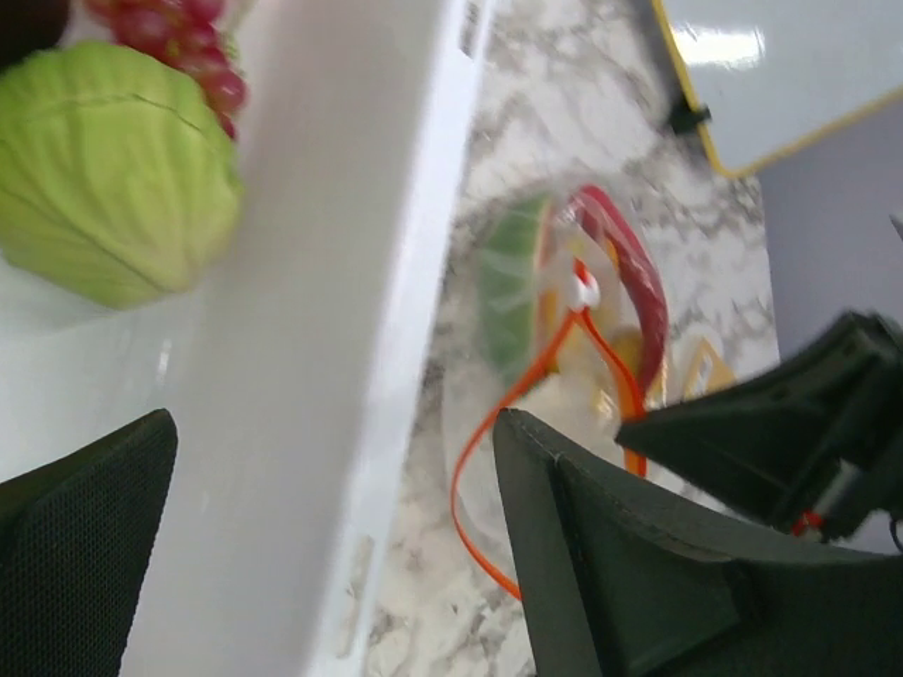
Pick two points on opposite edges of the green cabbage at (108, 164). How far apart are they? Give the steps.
True span ≈ 8.5 cm
Endpoints: (55, 283), (155, 60)
Apparent span = √((155 - 55)² + (283 - 60)²) = 244 px
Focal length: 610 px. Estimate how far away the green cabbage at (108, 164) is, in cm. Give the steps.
Depth = focal length · true span / apparent span = 610 · 8.5 / 244 = 21.2 cm
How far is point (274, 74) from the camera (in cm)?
29.4
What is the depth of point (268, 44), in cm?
31.2
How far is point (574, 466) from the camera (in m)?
0.103
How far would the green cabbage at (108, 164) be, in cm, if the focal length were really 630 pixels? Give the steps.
Depth = focal length · true span / apparent span = 630 · 8.5 / 244 = 21.9 cm
